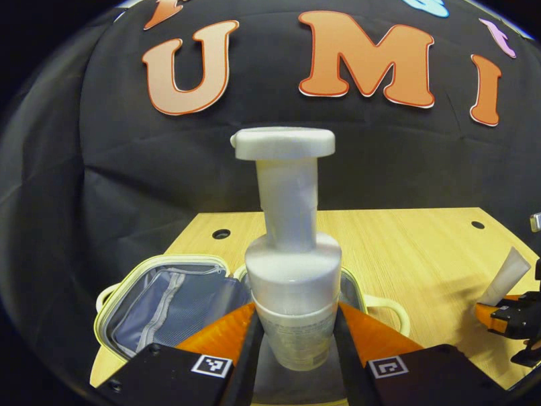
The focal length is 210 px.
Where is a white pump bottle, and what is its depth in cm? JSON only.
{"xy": [290, 266], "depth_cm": 8.8}
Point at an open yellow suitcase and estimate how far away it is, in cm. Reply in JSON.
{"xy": [166, 300], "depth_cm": 32.2}
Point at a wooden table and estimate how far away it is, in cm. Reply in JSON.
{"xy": [407, 253], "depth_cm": 49.5}
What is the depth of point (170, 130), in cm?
49.7
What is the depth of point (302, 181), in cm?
7.8
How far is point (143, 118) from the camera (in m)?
0.456
